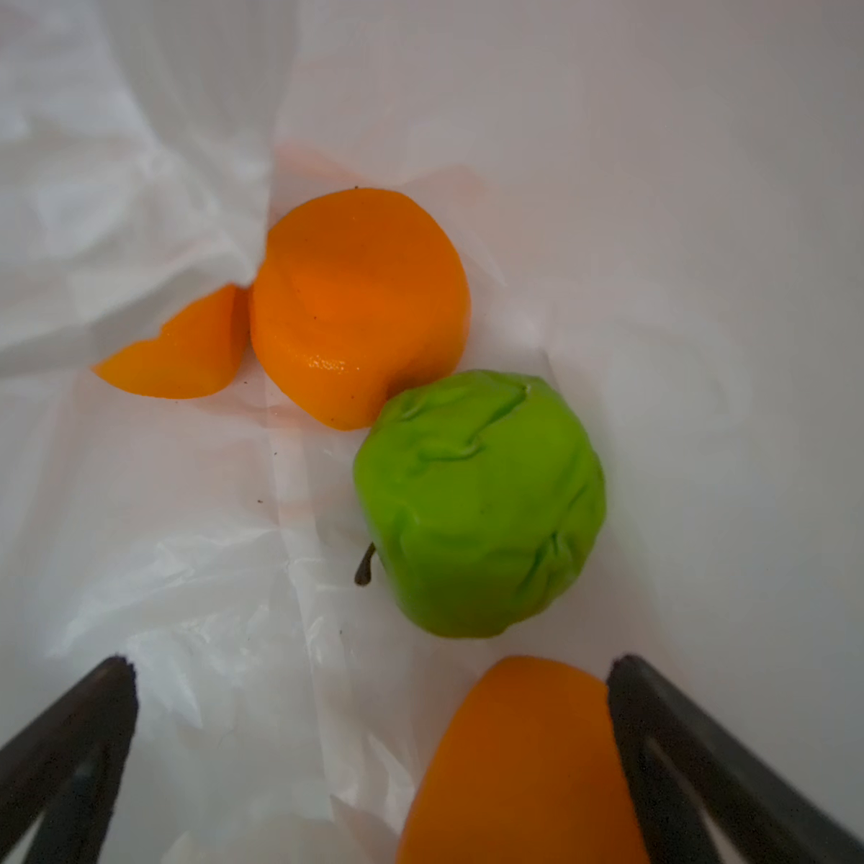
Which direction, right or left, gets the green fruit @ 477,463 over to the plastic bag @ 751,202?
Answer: right
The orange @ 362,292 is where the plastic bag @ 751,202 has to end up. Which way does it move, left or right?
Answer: left
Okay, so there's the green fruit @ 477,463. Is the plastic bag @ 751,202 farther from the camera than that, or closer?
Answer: farther
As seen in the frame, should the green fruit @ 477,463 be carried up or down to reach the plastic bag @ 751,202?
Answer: up
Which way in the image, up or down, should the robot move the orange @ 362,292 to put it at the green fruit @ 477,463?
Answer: down
